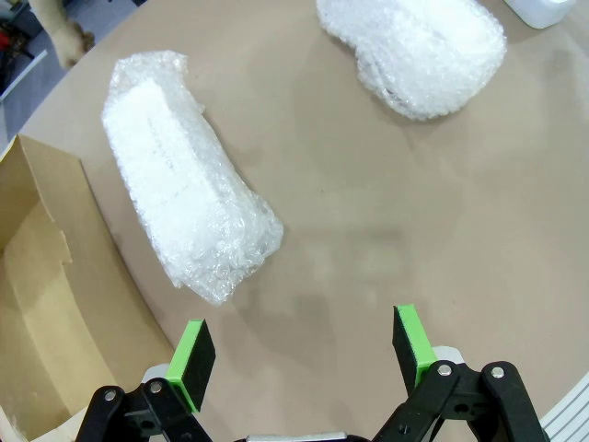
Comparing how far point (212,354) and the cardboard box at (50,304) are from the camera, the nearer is point (212,354).
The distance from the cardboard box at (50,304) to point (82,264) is 13.8 cm.
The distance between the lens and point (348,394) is 23.4 cm.
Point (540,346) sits 21.1 cm from the camera.
